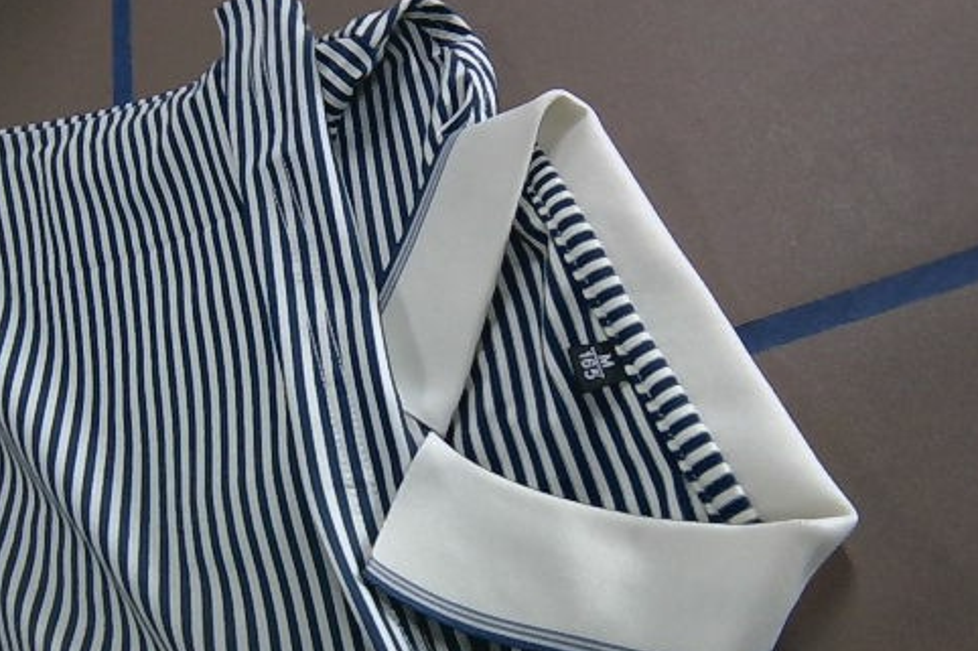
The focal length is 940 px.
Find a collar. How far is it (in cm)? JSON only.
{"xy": [522, 566], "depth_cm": 25.1}
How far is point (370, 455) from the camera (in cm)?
28.3
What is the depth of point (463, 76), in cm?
32.8
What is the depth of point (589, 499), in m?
0.26
